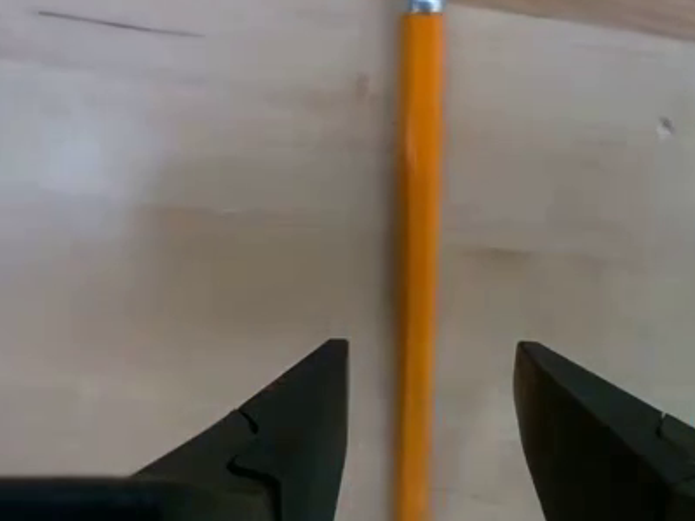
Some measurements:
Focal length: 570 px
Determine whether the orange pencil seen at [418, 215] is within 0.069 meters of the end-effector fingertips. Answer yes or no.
yes
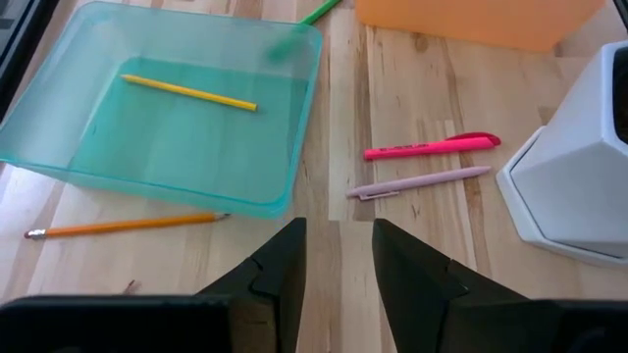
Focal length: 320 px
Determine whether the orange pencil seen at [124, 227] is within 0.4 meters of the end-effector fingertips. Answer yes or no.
yes
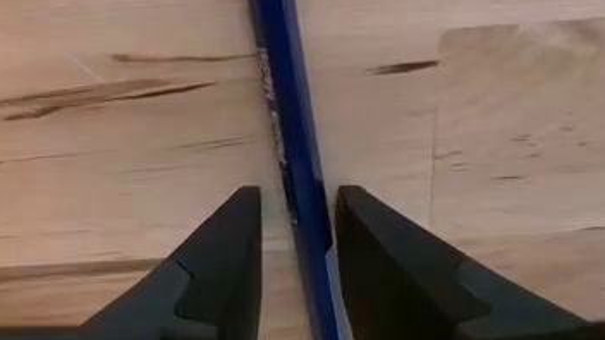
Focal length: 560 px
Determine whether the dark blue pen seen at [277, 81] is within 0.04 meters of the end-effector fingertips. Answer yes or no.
yes
